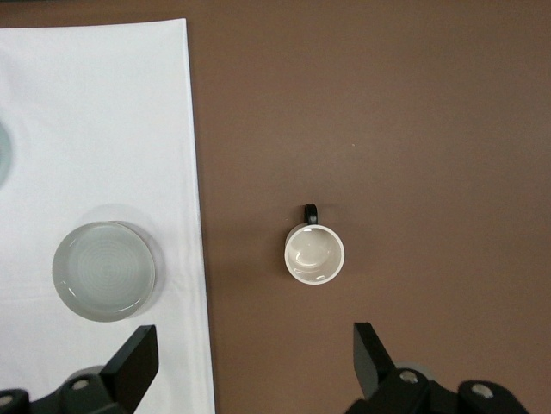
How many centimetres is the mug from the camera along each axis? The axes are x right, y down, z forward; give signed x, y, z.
(6.7, 8.3, 60.6)

